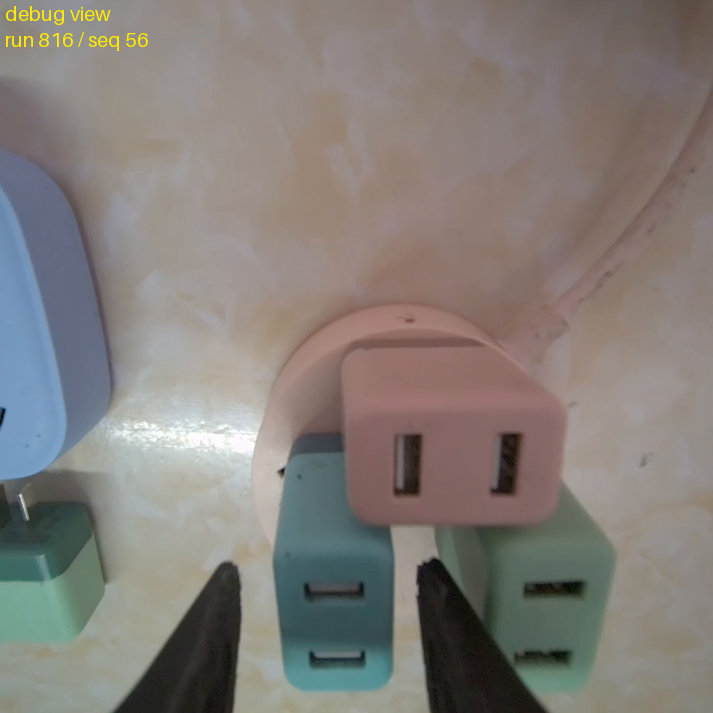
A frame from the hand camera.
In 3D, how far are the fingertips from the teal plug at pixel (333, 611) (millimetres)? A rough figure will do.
10 mm
